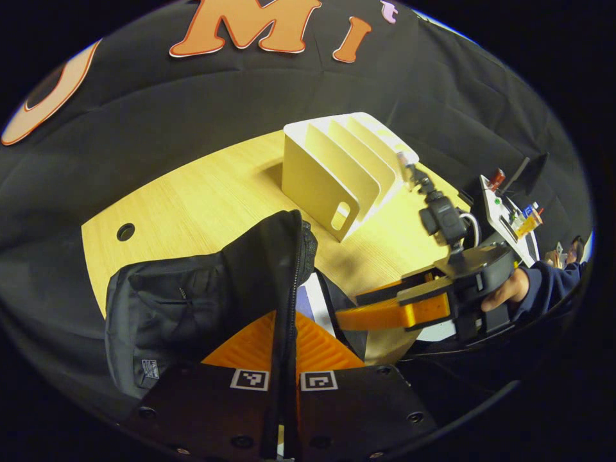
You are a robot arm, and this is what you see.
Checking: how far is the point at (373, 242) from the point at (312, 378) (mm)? Close to 435mm.
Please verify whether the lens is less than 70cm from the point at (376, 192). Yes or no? Yes.
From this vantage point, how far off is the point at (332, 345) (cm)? Close to 9.3cm.
